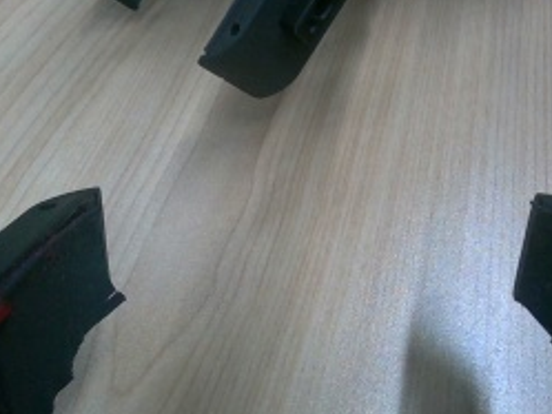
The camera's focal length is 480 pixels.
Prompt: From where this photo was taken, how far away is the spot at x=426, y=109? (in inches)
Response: Roughly 6.1 in from the viewpoint.

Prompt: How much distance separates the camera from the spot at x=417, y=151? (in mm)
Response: Around 146 mm.

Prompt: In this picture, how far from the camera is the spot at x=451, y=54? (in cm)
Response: 16.9 cm from the camera.

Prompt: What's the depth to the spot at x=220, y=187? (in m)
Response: Maybe 0.140 m.

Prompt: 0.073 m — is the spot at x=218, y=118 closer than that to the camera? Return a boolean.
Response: False

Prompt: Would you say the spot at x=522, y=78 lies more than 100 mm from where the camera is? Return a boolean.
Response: True

